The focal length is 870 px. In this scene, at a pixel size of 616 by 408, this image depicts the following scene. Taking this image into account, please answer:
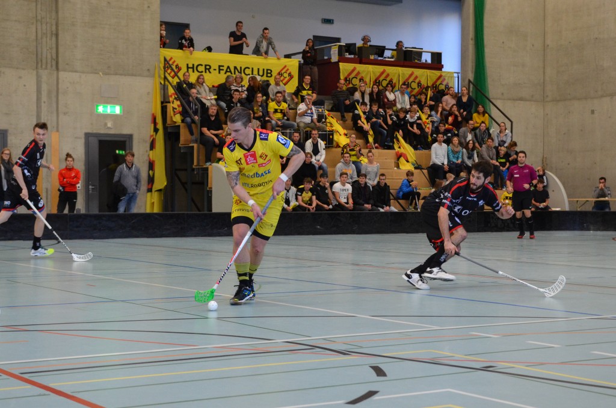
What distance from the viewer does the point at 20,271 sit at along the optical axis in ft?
31.9

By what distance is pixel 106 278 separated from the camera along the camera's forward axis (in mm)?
9055

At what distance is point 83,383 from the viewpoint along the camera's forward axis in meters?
4.08

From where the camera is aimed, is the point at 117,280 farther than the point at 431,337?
Yes

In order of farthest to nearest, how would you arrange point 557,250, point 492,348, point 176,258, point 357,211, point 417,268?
1. point 357,211
2. point 557,250
3. point 176,258
4. point 417,268
5. point 492,348

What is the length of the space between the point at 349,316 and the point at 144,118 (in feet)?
51.0

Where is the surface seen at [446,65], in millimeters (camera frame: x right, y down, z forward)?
(5158, -5180, 32438)

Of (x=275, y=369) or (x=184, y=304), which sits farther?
(x=184, y=304)

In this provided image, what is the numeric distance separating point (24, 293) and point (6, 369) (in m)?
3.39

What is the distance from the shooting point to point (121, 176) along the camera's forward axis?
1862 cm

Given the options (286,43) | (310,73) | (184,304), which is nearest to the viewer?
(184,304)

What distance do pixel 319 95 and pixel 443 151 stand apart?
4.49 m

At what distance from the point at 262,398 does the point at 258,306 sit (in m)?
3.05

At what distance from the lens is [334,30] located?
3014 centimetres

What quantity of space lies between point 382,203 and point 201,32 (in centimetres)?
1053

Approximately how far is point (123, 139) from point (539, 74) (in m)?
14.1

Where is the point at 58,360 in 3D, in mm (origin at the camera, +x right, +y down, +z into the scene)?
(-1329, 832, 4629)

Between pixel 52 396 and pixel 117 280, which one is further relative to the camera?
pixel 117 280

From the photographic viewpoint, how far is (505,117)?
26.8 metres

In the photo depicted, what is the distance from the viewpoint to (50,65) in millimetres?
19891

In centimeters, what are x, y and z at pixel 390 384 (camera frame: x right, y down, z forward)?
(39, 84, 406)

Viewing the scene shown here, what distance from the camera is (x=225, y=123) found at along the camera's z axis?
818 inches

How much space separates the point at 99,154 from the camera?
20.6m
